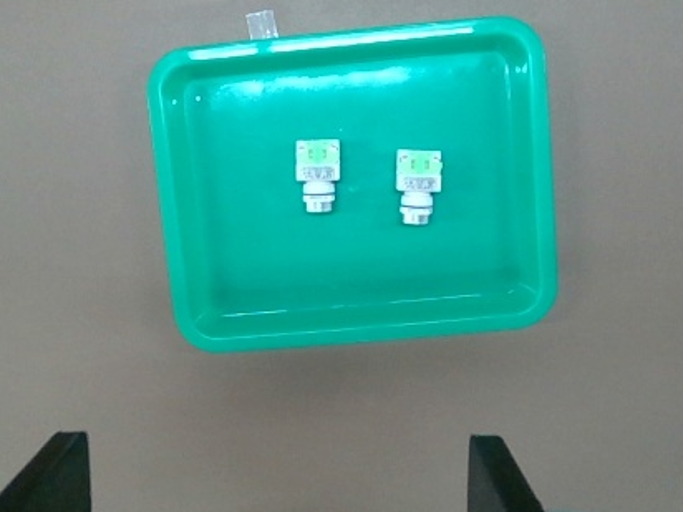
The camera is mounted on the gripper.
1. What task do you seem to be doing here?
I seem to be picking small parts from a tray or placing them in it.
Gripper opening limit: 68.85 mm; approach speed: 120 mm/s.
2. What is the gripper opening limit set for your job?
The gripper opening limit is 68.85 mm.
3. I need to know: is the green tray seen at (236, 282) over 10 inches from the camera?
yes
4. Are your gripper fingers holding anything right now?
No, they're empty.
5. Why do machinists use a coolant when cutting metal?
Coolant carries away heat and reduces friction, which helps the cutting tool last longer.
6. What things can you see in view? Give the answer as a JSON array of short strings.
["green tray", "two small white parts with light green sections", "small clear plastic piece", "two dark gripper fingers", "grey-brown surface"]
